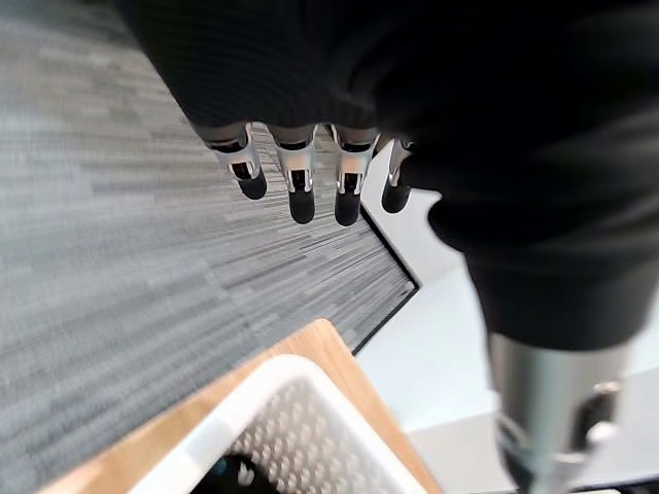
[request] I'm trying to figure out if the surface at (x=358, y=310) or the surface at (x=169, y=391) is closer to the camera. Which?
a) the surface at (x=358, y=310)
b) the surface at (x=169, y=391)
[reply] b)
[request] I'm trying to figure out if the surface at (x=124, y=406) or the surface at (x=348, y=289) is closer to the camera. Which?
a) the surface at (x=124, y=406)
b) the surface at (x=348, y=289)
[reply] a)
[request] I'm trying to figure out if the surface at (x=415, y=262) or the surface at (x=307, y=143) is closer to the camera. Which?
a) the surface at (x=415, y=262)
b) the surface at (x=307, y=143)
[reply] b)
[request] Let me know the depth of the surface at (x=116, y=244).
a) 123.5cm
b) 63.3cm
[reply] b)
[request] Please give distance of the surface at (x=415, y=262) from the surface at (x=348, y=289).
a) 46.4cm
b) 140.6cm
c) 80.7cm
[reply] a)
